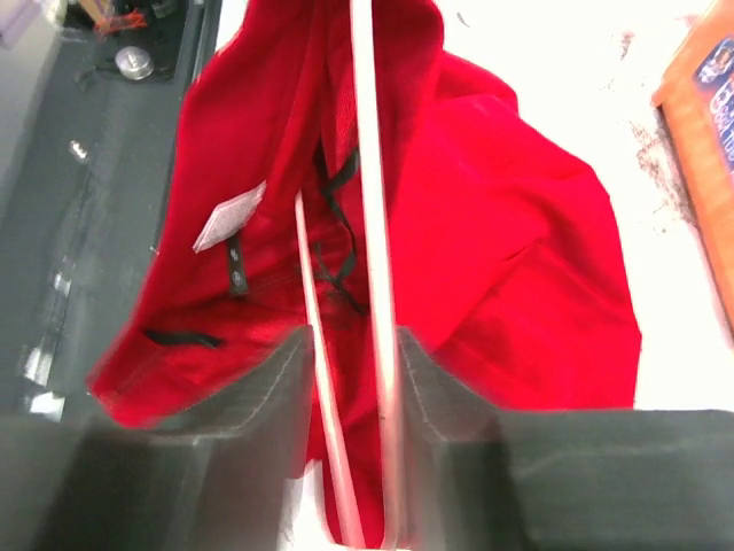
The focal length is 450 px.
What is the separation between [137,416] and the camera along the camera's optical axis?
0.919 feet

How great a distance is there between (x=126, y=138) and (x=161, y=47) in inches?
4.17

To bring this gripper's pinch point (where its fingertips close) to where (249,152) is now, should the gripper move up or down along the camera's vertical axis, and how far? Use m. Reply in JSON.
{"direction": "up", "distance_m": 0.070}

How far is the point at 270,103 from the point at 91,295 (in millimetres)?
236

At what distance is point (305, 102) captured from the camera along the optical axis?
182 mm

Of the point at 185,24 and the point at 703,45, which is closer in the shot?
the point at 703,45

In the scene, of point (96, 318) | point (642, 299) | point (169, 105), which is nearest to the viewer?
point (96, 318)

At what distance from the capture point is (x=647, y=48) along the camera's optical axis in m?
0.470

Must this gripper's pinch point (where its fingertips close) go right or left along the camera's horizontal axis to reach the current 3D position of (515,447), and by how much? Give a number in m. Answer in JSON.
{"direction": "right", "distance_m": 0.017}

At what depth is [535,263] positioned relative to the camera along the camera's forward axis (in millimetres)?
303

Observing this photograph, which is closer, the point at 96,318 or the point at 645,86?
the point at 96,318

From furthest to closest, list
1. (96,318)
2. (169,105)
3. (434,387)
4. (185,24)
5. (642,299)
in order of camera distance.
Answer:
(185,24) > (169,105) > (642,299) > (96,318) > (434,387)

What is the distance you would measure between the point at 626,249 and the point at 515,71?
206 mm

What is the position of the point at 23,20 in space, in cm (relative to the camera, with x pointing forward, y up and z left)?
(42.0, 24.3, 32.6)

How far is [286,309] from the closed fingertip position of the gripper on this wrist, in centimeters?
14.8

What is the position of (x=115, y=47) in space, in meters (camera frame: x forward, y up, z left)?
(0.413, 0.214, 0.237)

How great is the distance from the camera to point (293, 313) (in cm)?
28.8

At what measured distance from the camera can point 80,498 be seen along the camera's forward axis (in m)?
0.036

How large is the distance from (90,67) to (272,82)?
34.6cm

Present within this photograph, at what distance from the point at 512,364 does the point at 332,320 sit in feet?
0.381

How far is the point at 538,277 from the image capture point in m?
0.303

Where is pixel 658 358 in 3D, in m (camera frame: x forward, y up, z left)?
(0.335, -0.061, -0.217)

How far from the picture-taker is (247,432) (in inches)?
2.76

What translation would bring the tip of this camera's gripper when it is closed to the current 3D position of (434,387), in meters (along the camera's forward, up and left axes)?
(-0.057, -0.003, -0.019)

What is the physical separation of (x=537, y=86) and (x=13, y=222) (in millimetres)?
469

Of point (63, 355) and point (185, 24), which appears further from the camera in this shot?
point (185, 24)

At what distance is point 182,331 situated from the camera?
0.280 metres
